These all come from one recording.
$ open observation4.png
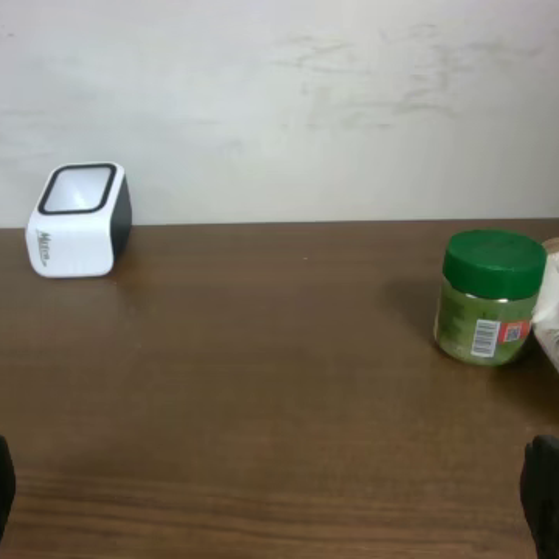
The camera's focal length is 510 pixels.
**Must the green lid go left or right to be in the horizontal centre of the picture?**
left

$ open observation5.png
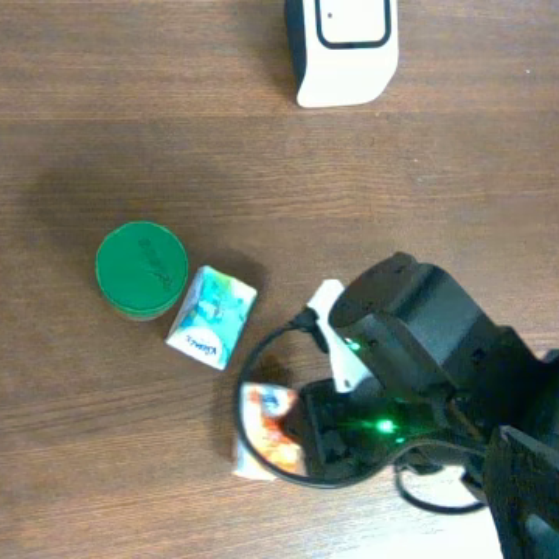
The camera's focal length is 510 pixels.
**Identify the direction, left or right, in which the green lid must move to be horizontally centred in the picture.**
right

